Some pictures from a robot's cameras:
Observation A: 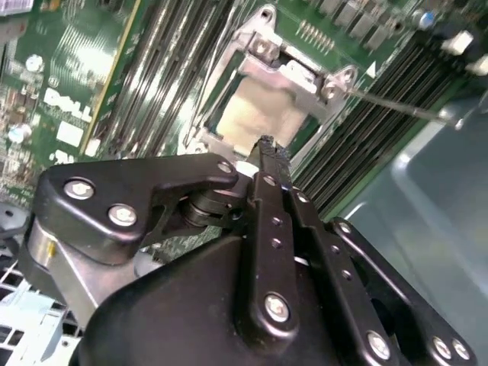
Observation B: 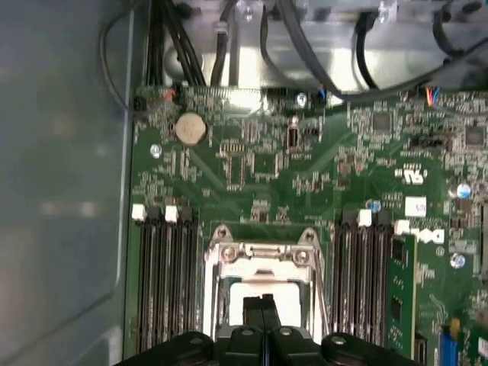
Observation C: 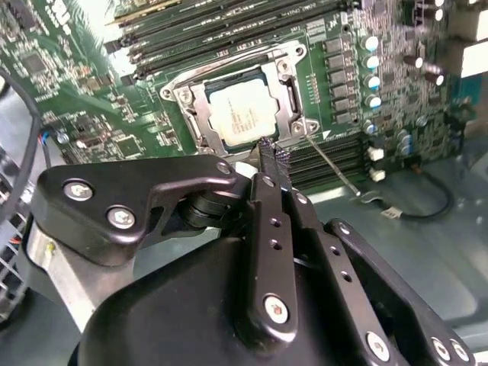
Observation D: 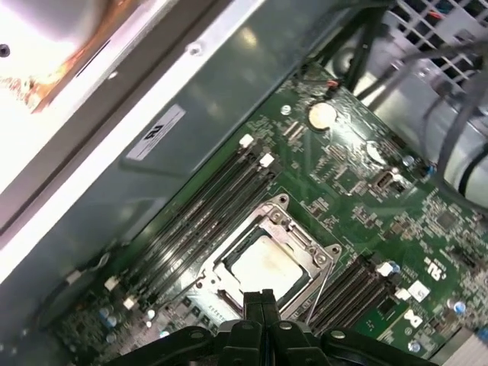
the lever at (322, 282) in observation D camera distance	0.230 m
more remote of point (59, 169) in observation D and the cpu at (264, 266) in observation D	The cpu at (264, 266) in observation D
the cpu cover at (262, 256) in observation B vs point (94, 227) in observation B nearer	Point (94, 227) in observation B
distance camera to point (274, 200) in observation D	0.234 m
